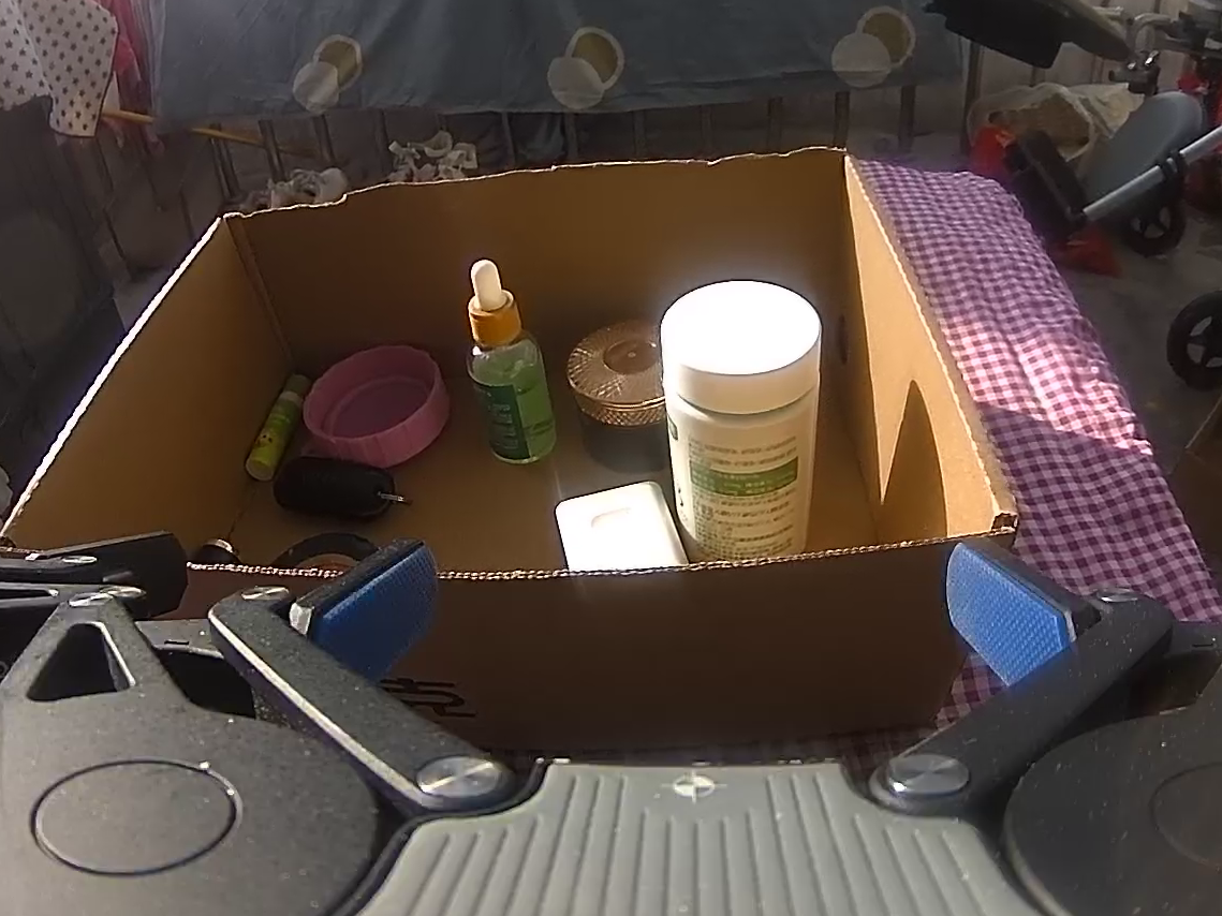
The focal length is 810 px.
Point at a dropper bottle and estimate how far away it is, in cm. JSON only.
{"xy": [506, 365], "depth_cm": 31.1}
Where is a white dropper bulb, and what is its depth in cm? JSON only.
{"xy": [488, 293], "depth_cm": 29.5}
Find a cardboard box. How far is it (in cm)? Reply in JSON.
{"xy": [536, 655], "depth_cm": 19.1}
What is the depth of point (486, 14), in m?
1.374
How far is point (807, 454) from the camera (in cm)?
25.7
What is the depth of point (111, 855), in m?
0.038
